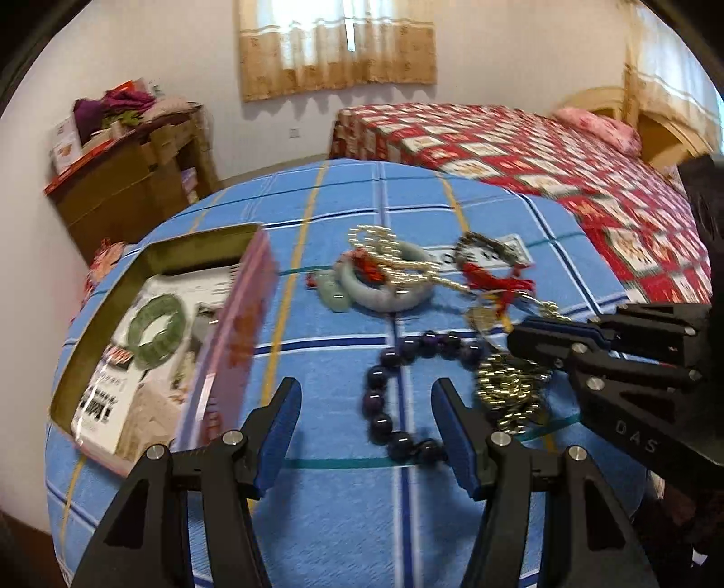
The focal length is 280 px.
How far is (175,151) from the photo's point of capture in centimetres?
89.8

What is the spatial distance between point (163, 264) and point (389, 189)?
0.264m

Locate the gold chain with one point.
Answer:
(512, 394)

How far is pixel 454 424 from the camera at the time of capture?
0.085 m

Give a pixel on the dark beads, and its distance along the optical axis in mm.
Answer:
[394,385], 154 mm

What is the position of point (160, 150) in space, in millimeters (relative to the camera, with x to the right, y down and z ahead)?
(-821, -647, 746)

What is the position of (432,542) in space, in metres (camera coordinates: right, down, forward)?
(0.030, 0.103, 0.090)

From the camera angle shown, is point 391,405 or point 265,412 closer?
point 265,412

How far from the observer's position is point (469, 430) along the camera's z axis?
0.079m

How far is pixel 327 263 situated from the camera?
9.05 inches

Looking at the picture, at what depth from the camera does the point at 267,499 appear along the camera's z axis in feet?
0.363

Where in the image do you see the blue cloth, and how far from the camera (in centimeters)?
(344, 534), 9.7 centimeters

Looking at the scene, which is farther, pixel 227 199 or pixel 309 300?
pixel 227 199

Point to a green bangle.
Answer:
(156, 330)

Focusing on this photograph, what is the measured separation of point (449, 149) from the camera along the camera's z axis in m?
0.477

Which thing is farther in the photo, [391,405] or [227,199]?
[227,199]

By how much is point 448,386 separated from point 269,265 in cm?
16.1

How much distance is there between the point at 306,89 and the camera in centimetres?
148.7

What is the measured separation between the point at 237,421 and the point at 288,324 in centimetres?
7.7

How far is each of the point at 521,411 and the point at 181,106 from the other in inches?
70.33

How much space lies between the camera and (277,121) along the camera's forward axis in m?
1.673
